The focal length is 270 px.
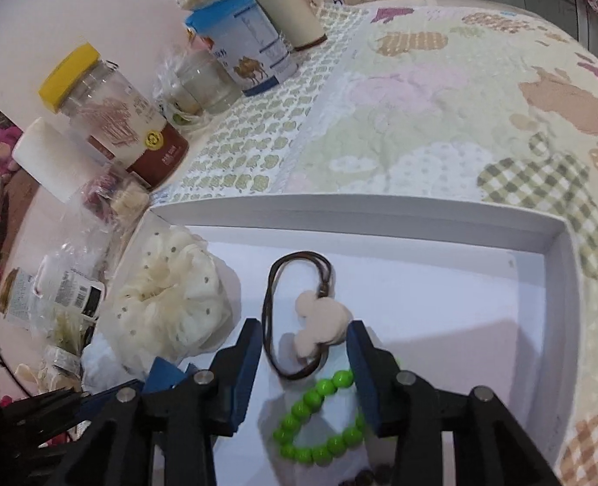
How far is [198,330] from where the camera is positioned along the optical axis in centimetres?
15.3

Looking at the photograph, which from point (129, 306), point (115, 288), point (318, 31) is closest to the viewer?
point (129, 306)

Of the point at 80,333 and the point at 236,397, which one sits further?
the point at 80,333

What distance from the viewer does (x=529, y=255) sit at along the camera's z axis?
104 mm

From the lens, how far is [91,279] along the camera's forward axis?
0.258 metres

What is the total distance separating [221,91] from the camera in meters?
0.382

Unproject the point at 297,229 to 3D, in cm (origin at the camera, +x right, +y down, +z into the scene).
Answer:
(-0.1, -0.9, 18.0)

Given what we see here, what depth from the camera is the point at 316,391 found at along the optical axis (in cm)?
11.6

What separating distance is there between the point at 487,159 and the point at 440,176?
0.132 feet

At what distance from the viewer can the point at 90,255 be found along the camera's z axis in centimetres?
28.2

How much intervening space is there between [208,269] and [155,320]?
2.18 inches

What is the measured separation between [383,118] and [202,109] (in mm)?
357

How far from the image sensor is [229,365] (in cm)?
8.3

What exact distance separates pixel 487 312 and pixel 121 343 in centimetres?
23.8

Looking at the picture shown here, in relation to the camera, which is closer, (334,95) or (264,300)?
(264,300)

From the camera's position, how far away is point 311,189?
0.200 meters

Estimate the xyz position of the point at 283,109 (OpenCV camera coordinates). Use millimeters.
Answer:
(-18, -159, 289)

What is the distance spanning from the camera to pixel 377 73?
0.252 meters

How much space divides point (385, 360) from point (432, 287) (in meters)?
0.057

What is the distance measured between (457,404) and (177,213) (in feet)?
0.837

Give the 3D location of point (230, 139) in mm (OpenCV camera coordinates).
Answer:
(-87, -132, 313)

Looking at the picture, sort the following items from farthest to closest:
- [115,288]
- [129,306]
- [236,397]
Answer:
1. [115,288]
2. [129,306]
3. [236,397]
